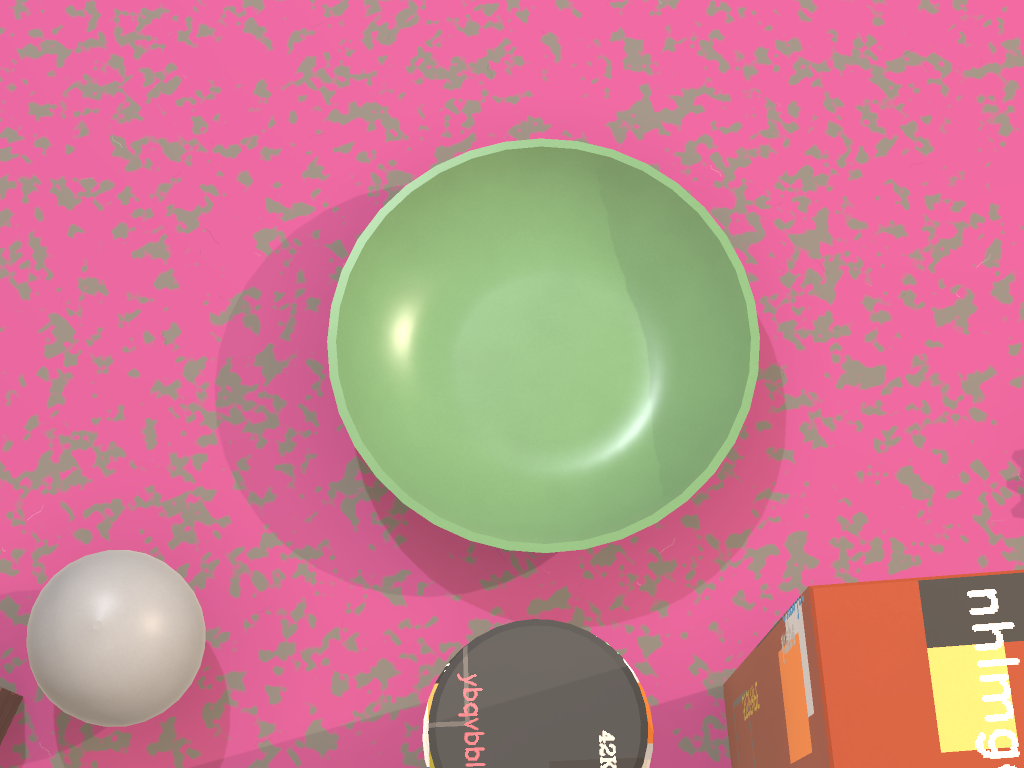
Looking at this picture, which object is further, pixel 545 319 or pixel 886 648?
pixel 545 319

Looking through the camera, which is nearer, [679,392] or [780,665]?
[780,665]

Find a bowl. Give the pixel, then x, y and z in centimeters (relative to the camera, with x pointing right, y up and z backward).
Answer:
[543, 345], at (1.1, 1.3, -66.0)

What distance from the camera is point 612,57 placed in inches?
27.31

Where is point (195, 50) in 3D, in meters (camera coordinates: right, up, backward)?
(-0.117, 0.123, -0.696)

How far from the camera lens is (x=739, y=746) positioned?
1.958 ft

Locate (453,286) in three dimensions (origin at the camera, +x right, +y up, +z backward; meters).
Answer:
(-0.021, 0.034, -0.665)

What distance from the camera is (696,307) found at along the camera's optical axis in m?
0.654

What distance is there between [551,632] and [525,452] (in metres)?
0.166

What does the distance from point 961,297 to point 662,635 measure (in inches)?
6.36

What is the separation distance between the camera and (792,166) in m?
0.681

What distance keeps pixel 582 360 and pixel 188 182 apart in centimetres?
15.8

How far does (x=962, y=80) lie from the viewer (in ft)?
2.263

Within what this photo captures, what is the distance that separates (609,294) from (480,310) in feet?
0.150

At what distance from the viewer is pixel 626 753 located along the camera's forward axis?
1.578ft

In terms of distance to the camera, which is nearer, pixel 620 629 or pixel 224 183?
pixel 620 629

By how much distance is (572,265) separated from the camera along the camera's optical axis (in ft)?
2.191

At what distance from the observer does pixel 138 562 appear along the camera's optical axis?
1.969 ft
